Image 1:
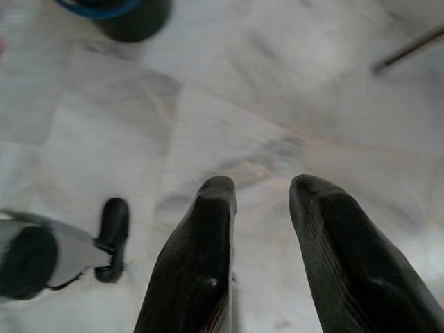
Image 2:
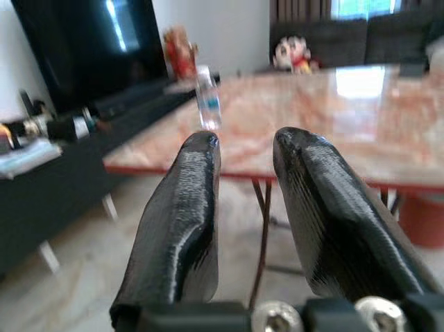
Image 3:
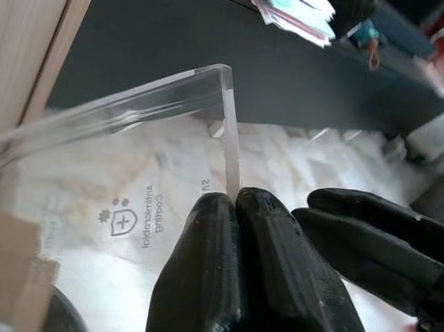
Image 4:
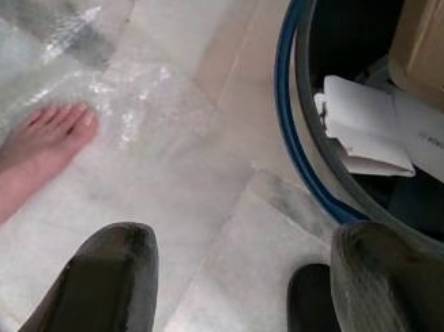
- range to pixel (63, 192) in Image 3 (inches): 7.1
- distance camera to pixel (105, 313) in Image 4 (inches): 2.6
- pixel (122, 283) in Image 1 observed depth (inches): 26.2
